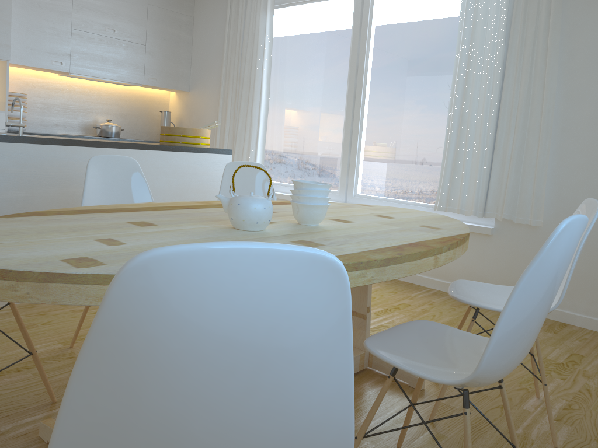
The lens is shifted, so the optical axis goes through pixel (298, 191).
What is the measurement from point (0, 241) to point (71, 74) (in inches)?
166

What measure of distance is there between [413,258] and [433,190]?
269 cm

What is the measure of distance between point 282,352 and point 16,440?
1505 mm

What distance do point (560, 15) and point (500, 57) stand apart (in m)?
0.43

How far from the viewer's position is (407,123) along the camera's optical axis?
424 centimetres

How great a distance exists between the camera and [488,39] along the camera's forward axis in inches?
142

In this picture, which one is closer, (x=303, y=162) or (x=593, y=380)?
(x=593, y=380)

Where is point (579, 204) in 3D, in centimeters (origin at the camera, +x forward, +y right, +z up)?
(332, 180, -8)

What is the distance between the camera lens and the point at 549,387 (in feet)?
7.81

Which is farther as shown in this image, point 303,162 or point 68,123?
point 68,123

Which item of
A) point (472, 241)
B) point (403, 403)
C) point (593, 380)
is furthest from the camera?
point (472, 241)

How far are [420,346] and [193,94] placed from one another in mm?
4984

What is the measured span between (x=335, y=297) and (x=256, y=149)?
459 cm

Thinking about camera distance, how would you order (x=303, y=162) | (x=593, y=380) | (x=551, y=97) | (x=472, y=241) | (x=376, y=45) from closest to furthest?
(x=593, y=380), (x=551, y=97), (x=472, y=241), (x=376, y=45), (x=303, y=162)

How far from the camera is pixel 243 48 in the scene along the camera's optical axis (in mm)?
5264

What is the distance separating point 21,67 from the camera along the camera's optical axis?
484cm

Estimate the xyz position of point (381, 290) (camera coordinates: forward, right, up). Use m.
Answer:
(3.82, 0.61, -0.74)

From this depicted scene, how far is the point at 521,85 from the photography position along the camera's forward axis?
3471mm

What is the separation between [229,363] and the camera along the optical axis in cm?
59

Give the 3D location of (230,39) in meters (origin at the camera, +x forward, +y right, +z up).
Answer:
(5.45, -0.72, 1.60)

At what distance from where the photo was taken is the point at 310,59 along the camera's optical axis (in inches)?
194

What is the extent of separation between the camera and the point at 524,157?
347cm

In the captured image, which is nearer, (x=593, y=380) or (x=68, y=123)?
(x=593, y=380)
